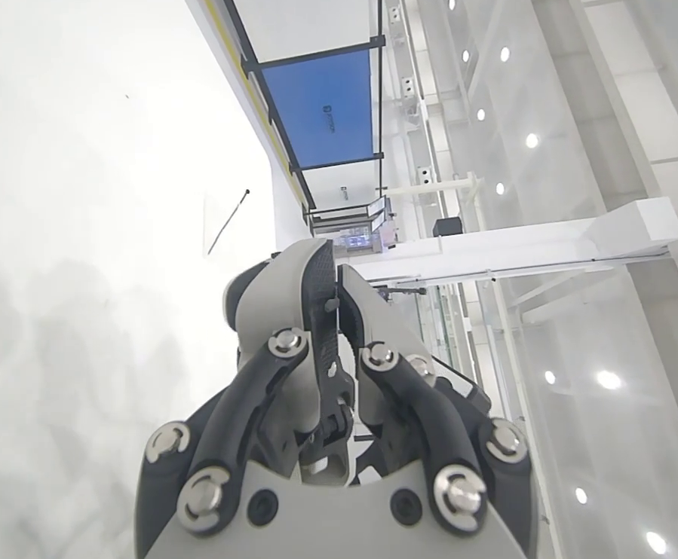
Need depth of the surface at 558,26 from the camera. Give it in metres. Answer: I'd say 3.278 metres.
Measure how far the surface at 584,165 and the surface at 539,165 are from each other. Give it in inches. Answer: That's roughly 24.2 inches.
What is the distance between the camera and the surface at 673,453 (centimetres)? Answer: The surface at 673,453 sits about 252.6 centimetres away.
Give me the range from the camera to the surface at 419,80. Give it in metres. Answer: About 4.948 metres.
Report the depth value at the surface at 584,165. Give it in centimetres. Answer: I'd estimate 320.3 centimetres.
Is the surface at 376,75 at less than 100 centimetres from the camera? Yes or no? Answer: No.
